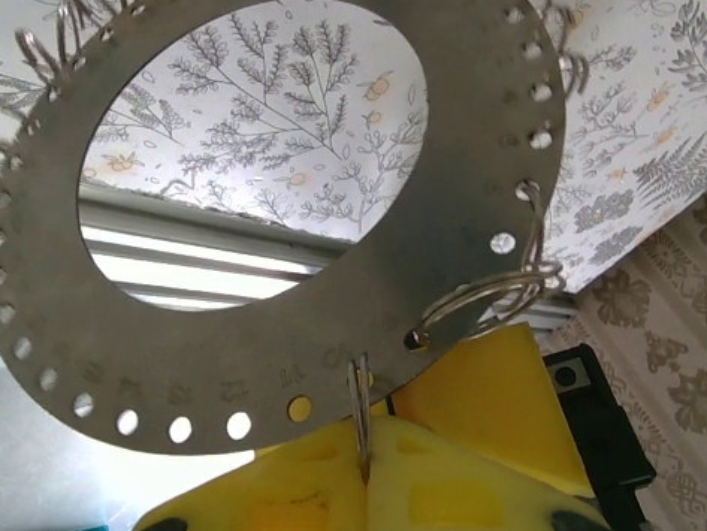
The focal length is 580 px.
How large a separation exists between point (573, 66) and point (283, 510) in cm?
32.4

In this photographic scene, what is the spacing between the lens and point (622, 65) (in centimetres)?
35.9

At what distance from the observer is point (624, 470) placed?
15.3cm

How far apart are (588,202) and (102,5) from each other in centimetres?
41.0

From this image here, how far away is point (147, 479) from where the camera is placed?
1.892 ft

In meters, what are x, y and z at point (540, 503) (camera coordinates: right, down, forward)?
(0.021, 0.026, 0.065)

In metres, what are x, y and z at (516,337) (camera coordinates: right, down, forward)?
(0.031, 0.014, 0.111)

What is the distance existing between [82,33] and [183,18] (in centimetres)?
3.8

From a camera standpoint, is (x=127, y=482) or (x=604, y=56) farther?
(x=127, y=482)

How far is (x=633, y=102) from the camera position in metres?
0.396

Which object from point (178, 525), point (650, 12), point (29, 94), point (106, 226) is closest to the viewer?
point (178, 525)

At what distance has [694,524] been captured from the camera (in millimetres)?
596

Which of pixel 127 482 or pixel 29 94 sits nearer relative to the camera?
pixel 29 94

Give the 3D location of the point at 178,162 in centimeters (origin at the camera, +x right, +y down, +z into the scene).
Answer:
(-8.5, -5.0, 28.0)

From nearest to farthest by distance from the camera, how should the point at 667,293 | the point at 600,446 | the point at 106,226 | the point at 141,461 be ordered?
the point at 600,446
the point at 106,226
the point at 141,461
the point at 667,293

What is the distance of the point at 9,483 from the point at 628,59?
0.553m

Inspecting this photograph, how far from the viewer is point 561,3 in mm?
295

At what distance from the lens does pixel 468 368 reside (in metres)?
0.108

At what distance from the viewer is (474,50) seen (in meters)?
0.131

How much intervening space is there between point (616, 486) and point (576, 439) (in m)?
0.015

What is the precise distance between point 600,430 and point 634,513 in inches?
0.87

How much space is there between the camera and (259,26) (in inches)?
9.38

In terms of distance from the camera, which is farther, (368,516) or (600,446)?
(600,446)
